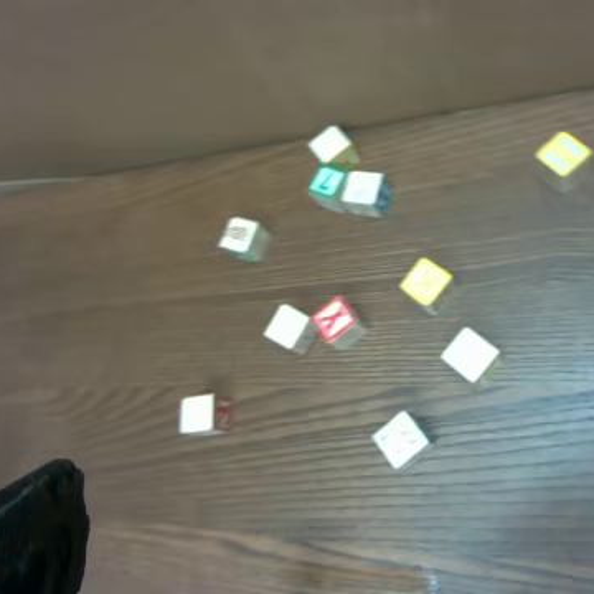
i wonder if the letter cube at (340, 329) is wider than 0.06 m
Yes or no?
No.
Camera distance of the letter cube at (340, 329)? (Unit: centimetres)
42.9
